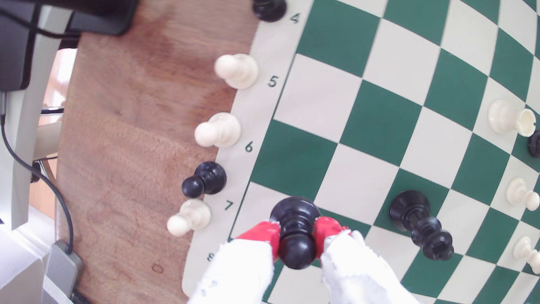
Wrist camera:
Let's figure out how wide the white pawn near <192, 219> is.
a) 16 mm
b) 32 mm
a
If I'm looking through this camera, how far away is the white pawn near <192, 219>?
a) 292 mm
b) 185 mm
b
What is the depth value of the small black pawn near <295, 211>?
a) 119 mm
b) 205 mm
a
